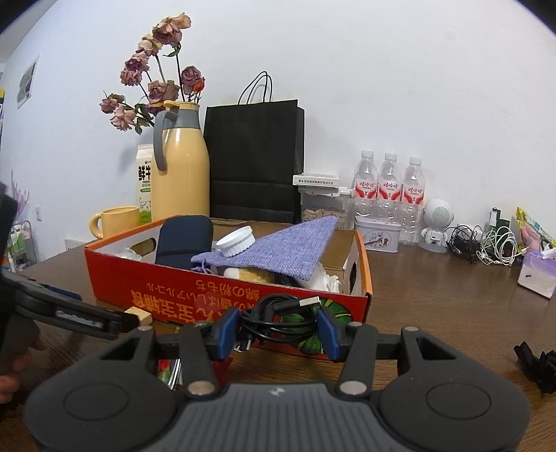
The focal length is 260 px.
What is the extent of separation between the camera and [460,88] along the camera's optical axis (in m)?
0.472

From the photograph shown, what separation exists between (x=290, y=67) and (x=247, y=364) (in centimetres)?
71.3

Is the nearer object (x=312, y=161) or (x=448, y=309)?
(x=448, y=309)

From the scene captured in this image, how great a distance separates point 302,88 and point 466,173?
19.81 inches

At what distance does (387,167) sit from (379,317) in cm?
44.5

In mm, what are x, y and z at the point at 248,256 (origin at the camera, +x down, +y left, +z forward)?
(5, 28, 238)

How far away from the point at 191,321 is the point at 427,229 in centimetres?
59.7

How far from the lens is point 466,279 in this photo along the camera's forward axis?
40.0 cm

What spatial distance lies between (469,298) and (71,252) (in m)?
0.771

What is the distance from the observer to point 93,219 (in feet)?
1.603

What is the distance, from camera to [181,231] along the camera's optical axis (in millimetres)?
308

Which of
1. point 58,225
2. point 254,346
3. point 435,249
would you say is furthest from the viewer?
point 58,225

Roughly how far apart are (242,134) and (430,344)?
607 millimetres

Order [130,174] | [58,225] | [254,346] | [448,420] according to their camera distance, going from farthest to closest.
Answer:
[58,225] → [130,174] → [254,346] → [448,420]

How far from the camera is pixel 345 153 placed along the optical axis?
2.046 feet

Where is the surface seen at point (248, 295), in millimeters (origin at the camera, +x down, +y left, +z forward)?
(36, 25, 207)

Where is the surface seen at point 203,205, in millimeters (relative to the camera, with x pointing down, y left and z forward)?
(-100, 165, 545)

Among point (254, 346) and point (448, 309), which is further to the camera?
point (448, 309)

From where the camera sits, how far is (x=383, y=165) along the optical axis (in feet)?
1.963

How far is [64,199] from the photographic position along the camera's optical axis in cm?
95.4

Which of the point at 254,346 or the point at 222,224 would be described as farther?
the point at 222,224

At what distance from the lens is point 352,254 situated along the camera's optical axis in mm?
353

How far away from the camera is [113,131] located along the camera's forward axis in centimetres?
77.7
